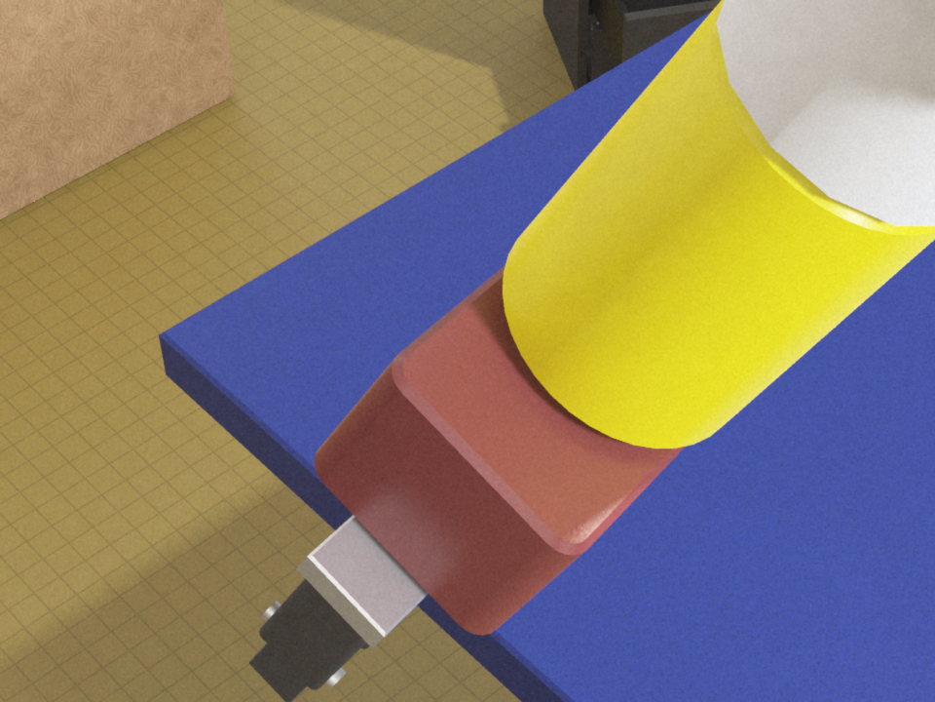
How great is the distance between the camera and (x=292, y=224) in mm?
2035

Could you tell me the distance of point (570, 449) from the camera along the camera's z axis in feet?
1.115

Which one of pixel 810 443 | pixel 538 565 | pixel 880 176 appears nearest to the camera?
pixel 880 176

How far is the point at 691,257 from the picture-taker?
0.308 meters

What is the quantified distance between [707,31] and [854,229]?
0.037 metres

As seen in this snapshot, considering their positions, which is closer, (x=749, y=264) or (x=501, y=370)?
(x=749, y=264)

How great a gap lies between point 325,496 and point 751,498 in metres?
0.178

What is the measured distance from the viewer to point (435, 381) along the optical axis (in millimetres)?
334

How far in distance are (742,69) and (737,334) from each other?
0.046 m

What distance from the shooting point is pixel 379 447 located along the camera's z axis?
1.121 feet

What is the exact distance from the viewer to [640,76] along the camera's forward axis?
1.033 meters

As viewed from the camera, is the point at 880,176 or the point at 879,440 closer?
the point at 880,176

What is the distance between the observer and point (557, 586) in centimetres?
80.7

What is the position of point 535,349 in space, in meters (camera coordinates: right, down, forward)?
(0.011, 0.000, 0.339)

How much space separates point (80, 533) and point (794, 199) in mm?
1528

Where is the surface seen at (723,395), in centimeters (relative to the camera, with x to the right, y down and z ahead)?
(4.2, 0.7, 33.2)

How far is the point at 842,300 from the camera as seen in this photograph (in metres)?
0.312

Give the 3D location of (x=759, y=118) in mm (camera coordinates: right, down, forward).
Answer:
(41, -33, 288)

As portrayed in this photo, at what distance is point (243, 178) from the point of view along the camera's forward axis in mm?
2085

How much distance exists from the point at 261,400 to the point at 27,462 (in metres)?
0.990

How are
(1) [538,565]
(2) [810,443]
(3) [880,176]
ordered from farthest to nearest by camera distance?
(2) [810,443]
(1) [538,565]
(3) [880,176]

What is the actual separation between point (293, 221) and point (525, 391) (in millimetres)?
1711
